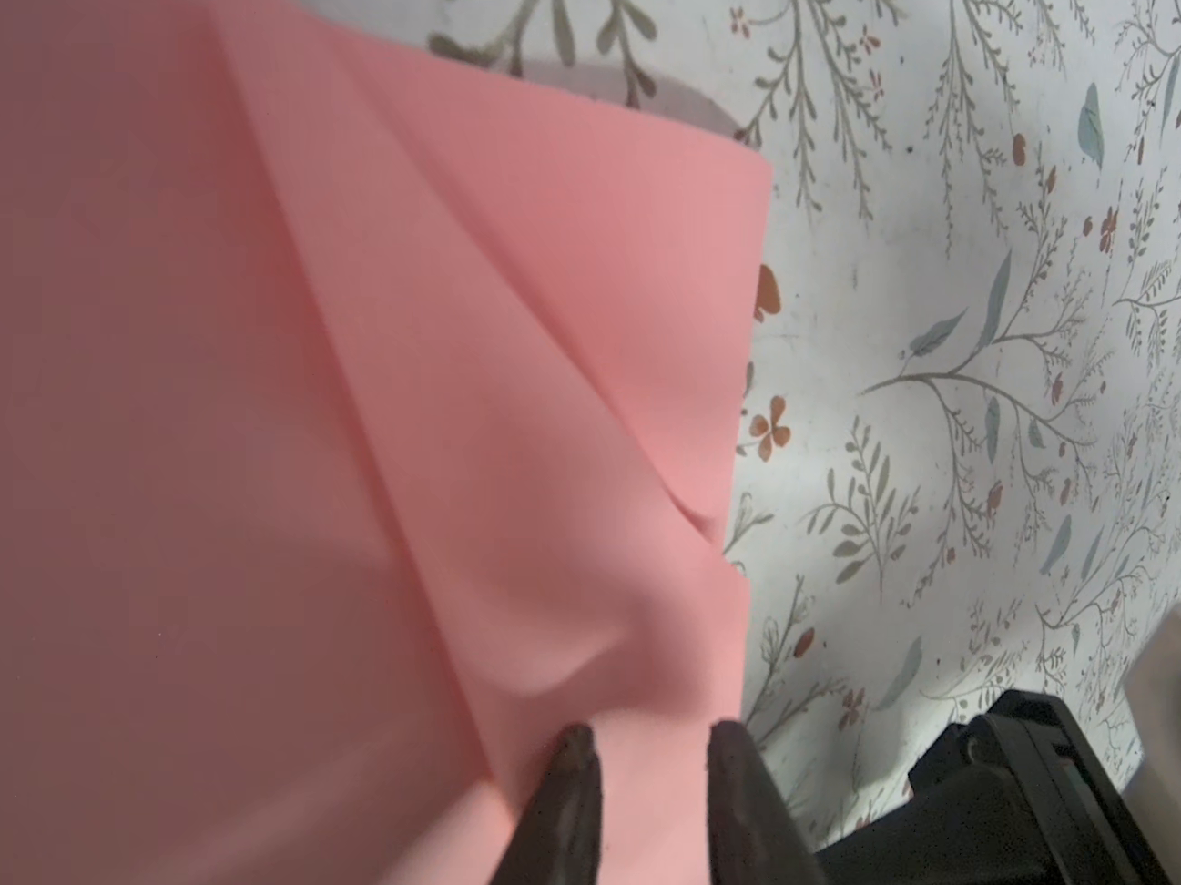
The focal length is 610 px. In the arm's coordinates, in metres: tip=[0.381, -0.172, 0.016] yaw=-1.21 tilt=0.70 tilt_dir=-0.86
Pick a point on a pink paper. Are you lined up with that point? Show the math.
Pink paper: pixel (339, 298)
Going straight down, the gripper lands at: (624, 730)
Gap right in the picture ≈ -0.034 m
Gap up in the picture ≈ 0.067 m
Picture right, in the arm's axes = (cos(yaw), sin(yaw)) = (cos(-1.21), sin(-1.21)) = (0.353, -0.936)
Picture up, in the arm's axes = (-sin(yaw), cos(yaw)) = (0.936, 0.353)
Move = gap right * picture right + gap up * picture up = -0.034 * (0.353, -0.936) + 0.067 * (0.936, 0.353) = (0.051, 0.055) m
Goal = tip + move = (0.381, -0.172) + (0.051, 0.055) = (0.432, -0.117) m
Length of the move = sqrt(0.051^2 + 0.055^2) = 0.075 m
Lined up (within 0.02 m)? 0.075 >= 0.02, so no
